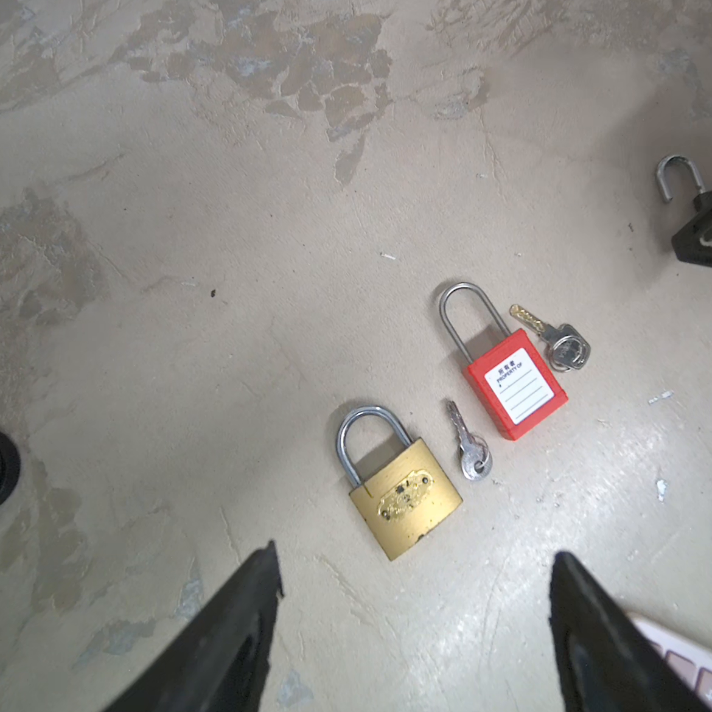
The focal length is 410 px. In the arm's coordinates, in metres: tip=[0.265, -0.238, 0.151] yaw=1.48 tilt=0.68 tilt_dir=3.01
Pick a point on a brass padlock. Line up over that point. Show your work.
Brass padlock: at (407, 498)
Spot straight below the gripper: (403, 500)
Offset right in the image ≈ 0.002 m
Offset up in the image ≈ 0.000 m
Image right, in the arm's axes = (cos(yaw), sin(yaw)) = (cos(1.48), sin(1.48)) = (0.091, 0.996)
Image up, in the arm's axes = (-sin(yaw), cos(yaw)) = (-0.996, 0.091)
Move = offset right * image right + offset up * image up = 0.002 * (0.091, 0.996) + 0.000 * (-0.996, 0.091) = (0.000, 0.002) m
Goal = tip + move = (0.265, -0.238) + (0.000, 0.002) = (0.265, -0.236) m
Distance to move = sqrt(0.000^2 + 0.002^2) = 0.002 m
Lined up to begin with (within 0.02 m)? 0.002 < 0.02, so yes
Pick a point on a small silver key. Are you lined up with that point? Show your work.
Small silver key: at (476, 453)
Spot straight below the gripper: (403, 500)
Offset right in the image ≈ 0.041 m
Offset up in the image ≈ 0.021 m
Image right, in the arm's axes = (cos(yaw), sin(yaw)) = (cos(1.48), sin(1.48)) = (0.091, 0.996)
Image up, in the arm's axes = (-sin(yaw), cos(yaw)) = (-0.996, 0.091)
Move = offset right * image right + offset up * image up = 0.041 * (0.091, 0.996) + 0.021 * (-0.996, 0.091) = (-0.017, 0.043) m
Goal = tip + move = (0.265, -0.238) + (-0.017, 0.043) = (0.248, -0.195) m
Distance to move = sqrt((-0.017)^2 + 0.043^2) = 0.046 m
Lined up (within 0.02 m)? 0.046 >= 0.02, so no
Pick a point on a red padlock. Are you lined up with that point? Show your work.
Red padlock: at (512, 379)
Spot straight below the gripper: (403, 500)
Offset right in the image ≈ 0.060 m
Offset up in the image ≈ 0.058 m
Image right, in the arm's axes = (cos(yaw), sin(yaw)) = (cos(1.48), sin(1.48)) = (0.091, 0.996)
Image up, in the arm's axes = (-sin(yaw), cos(yaw)) = (-0.996, 0.091)
Move = offset right * image right + offset up * image up = 0.060 * (0.091, 0.996) + 0.058 * (-0.996, 0.091) = (-0.052, 0.065) m
Goal = tip + move = (0.265, -0.238) + (-0.052, 0.065) = (0.213, -0.173) m
Distance to move = sqrt((-0.052)^2 + 0.065^2) = 0.083 m
Lined up (within 0.02 m)? 0.083 >= 0.02, so no
